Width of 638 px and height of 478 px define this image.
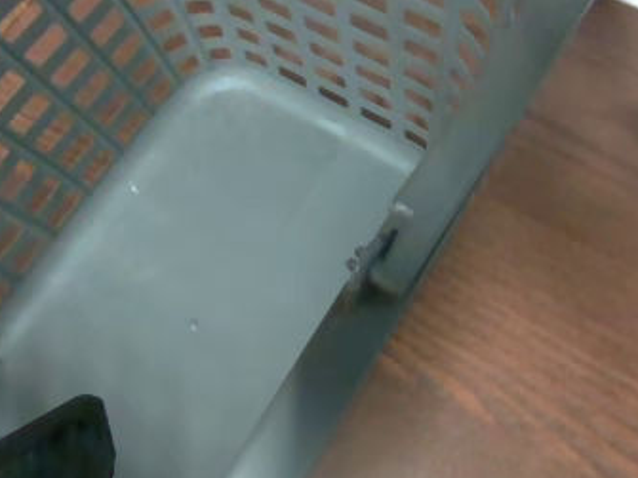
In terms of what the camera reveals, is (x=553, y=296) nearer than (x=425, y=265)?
No

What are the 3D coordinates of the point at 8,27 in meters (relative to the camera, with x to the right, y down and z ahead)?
(-0.163, -0.113, 0.348)

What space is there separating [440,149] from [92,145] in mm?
329

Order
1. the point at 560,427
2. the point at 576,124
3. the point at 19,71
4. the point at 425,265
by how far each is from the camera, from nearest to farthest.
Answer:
the point at 425,265 < the point at 19,71 < the point at 560,427 < the point at 576,124

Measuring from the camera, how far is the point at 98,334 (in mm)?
435

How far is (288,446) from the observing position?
0.154m

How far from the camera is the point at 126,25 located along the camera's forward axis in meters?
0.409

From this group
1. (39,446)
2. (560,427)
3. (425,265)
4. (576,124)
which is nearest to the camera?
(39,446)

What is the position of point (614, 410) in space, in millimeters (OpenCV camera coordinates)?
(194, 113, 386)

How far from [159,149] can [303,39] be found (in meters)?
0.143

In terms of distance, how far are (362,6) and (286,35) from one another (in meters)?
0.095

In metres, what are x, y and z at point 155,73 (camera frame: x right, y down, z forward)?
(-0.113, -0.117, 0.449)

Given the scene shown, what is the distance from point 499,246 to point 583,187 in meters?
0.079

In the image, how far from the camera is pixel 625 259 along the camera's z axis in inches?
16.30

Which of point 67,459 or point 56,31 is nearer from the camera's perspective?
point 67,459

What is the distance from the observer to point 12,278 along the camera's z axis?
0.435 metres

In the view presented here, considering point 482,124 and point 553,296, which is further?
point 553,296

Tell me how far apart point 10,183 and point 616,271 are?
397 mm

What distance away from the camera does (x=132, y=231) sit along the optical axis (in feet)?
1.486

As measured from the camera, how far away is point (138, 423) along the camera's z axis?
0.413m

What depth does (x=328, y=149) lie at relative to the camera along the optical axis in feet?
1.466

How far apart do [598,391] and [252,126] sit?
0.305 m

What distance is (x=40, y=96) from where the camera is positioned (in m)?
0.385
